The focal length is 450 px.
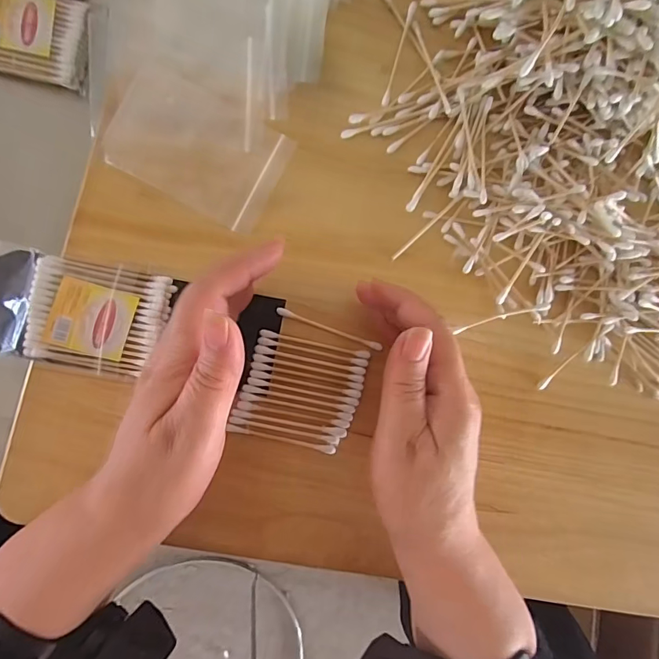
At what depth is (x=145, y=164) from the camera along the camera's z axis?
10.81 inches

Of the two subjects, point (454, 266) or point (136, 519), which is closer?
point (136, 519)

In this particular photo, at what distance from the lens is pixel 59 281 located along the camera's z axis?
0.259 m

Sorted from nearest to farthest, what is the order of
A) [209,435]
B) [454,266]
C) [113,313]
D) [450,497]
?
[209,435] < [450,497] < [113,313] < [454,266]

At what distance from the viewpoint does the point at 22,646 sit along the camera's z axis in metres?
0.197

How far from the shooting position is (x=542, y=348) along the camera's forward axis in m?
0.316

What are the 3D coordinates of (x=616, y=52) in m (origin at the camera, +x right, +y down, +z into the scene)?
(0.165, -0.159, 0.261)

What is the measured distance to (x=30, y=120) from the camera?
13.36 inches

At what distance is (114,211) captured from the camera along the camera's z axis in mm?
273

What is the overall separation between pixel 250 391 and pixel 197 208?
0.387 ft

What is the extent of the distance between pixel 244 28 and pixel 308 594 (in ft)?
2.690

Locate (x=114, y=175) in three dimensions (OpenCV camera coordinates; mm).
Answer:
(-129, -92, 272)

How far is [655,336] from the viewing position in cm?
33.1

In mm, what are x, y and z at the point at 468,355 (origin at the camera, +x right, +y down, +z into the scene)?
(96, 18, 312)

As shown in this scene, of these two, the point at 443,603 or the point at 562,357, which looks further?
the point at 562,357

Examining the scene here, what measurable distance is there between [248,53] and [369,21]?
0.086 m

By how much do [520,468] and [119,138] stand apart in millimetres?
334

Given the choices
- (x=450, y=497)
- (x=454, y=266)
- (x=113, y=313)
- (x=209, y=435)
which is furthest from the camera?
(x=454, y=266)

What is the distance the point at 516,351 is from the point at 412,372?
132 millimetres

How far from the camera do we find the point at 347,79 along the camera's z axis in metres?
0.300

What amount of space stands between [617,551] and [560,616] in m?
0.076

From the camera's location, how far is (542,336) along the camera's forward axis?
12.53 inches

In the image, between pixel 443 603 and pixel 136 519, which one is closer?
pixel 136 519
